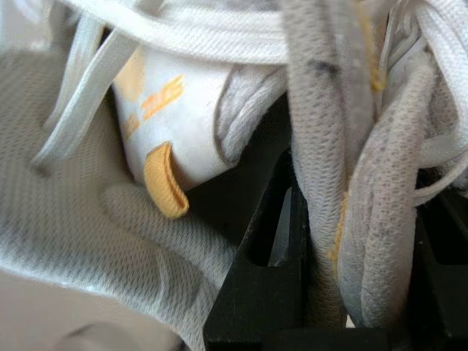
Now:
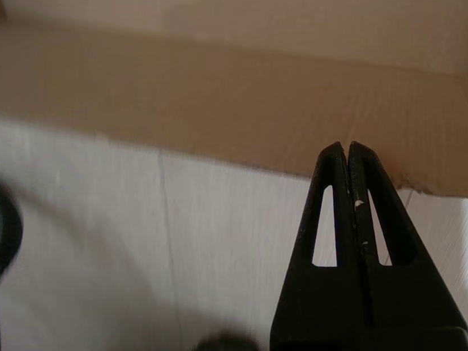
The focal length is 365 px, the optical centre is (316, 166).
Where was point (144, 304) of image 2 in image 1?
out of view
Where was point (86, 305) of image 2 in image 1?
out of view
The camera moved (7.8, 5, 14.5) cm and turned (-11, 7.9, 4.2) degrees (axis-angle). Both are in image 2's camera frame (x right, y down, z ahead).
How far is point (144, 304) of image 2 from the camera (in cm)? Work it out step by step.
Match in image 1: out of view, so can't triangulate
Estimated depth ≈ 44.8 cm
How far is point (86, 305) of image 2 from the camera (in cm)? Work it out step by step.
Match in image 1: out of view, so can't triangulate
Estimated depth ≈ 49.0 cm
